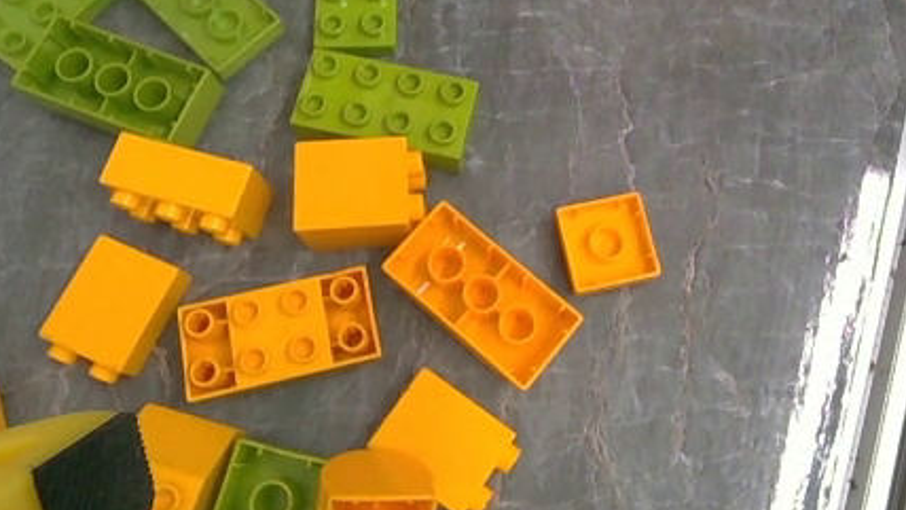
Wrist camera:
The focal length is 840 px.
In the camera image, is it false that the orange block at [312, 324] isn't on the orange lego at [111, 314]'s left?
no
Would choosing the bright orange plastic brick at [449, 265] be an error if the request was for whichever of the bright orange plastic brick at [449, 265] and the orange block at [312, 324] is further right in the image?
no
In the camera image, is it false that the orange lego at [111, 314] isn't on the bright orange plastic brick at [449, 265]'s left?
yes
